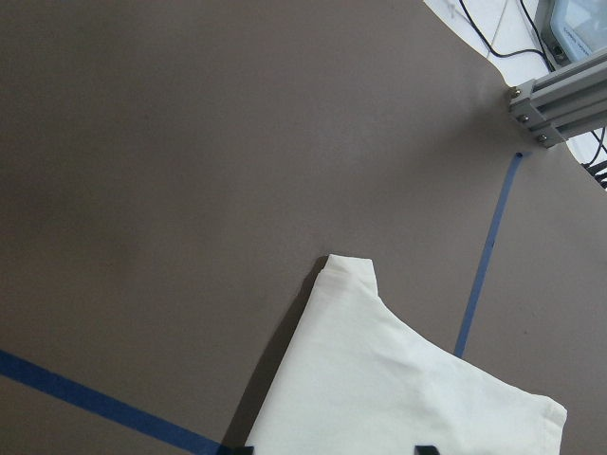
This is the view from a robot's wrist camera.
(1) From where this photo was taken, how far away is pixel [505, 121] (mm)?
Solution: 435 millimetres
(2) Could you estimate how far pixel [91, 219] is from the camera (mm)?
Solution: 243 millimetres
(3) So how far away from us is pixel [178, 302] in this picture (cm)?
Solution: 26 centimetres
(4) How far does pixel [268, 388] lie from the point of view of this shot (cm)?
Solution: 28 centimetres
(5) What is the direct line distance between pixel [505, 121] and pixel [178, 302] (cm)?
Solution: 36 centimetres
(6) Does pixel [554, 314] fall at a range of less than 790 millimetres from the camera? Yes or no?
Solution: yes
